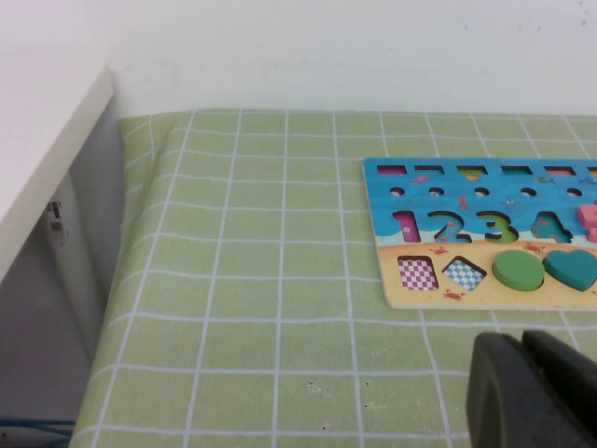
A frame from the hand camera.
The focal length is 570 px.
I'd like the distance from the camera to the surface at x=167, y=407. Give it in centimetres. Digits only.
31.8

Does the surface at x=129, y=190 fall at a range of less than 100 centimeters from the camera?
yes

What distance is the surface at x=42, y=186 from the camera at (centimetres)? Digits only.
44.3

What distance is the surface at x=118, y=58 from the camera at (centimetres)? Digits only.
57.5

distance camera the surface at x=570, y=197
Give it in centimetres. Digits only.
47.6

